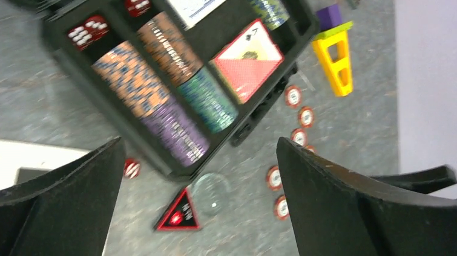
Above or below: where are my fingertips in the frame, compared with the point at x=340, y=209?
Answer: above
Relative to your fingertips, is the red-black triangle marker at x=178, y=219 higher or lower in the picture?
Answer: lower
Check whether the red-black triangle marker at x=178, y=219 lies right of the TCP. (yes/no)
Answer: no
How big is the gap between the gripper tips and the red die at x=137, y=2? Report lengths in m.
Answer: 0.19 meters
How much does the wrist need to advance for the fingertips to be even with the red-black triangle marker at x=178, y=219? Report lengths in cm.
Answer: 2 centimeters
